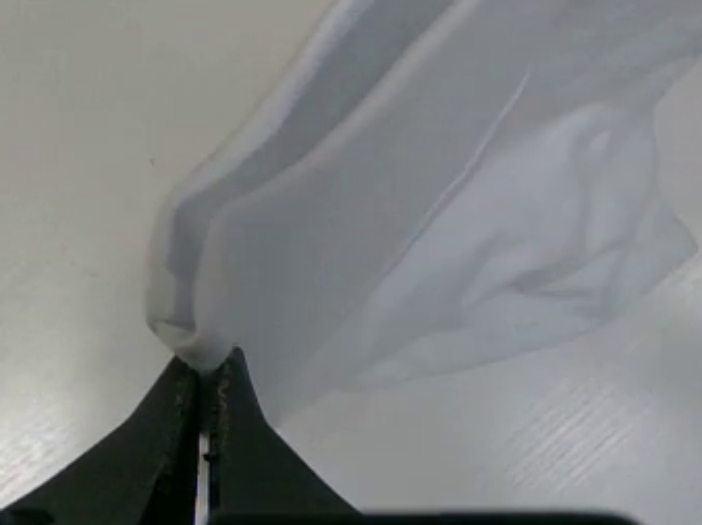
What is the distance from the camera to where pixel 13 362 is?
38.6cm

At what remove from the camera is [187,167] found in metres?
0.421

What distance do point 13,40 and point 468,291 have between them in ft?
0.876

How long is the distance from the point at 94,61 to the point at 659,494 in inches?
15.13

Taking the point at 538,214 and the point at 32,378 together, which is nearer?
the point at 32,378

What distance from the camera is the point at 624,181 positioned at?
0.471 m

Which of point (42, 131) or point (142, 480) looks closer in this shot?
point (142, 480)

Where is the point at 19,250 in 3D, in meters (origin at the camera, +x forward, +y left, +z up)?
(0.393, 0.166, 0.006)

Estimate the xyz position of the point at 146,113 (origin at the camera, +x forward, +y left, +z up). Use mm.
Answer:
(419, 107, 78)

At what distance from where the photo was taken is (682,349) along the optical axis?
0.483 m

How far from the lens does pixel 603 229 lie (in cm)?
46.3

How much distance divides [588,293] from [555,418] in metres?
0.070

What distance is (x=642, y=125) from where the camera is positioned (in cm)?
48.4

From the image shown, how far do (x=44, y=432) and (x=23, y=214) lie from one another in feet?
0.360

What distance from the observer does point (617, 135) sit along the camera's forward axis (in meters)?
0.462

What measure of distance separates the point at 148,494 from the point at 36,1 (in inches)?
15.58

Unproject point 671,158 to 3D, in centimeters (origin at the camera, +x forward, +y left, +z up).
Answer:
(49.7, -18.3, 6.0)

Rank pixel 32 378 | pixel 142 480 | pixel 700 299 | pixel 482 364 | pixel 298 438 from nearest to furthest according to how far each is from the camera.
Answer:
pixel 142 480 < pixel 32 378 < pixel 298 438 < pixel 482 364 < pixel 700 299

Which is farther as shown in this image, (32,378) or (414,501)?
(414,501)

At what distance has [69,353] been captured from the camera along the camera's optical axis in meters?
0.394

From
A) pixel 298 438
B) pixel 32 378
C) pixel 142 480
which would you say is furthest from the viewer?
pixel 298 438

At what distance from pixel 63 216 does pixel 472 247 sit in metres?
0.204

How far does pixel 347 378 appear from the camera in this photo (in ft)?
1.387
